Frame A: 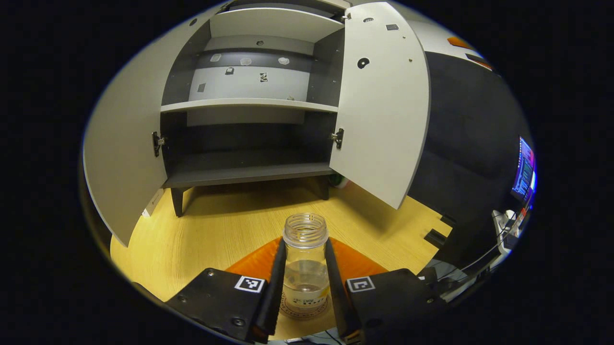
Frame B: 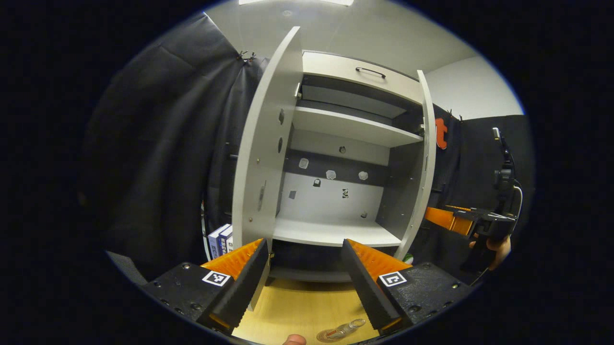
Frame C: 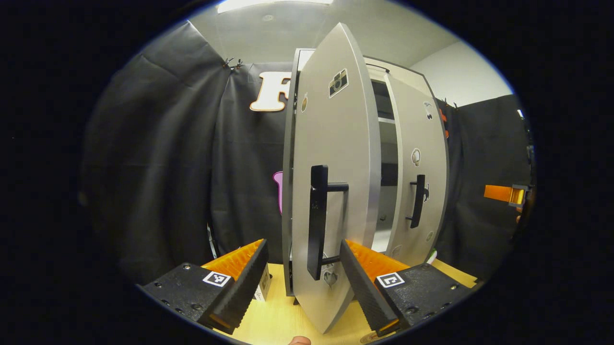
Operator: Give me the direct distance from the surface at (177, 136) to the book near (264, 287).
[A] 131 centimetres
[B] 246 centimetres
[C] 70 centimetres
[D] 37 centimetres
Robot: C
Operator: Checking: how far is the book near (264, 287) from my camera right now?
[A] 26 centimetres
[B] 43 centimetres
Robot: B
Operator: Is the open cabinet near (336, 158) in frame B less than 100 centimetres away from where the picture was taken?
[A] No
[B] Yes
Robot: B
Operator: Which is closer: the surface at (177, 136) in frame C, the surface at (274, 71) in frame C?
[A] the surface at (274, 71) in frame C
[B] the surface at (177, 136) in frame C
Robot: B
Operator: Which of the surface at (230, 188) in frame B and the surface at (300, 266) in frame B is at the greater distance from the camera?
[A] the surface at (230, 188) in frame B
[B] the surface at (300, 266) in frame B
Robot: A
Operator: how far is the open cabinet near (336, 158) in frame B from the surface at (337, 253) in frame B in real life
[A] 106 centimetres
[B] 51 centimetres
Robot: B
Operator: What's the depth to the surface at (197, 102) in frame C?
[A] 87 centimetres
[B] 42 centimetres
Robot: B
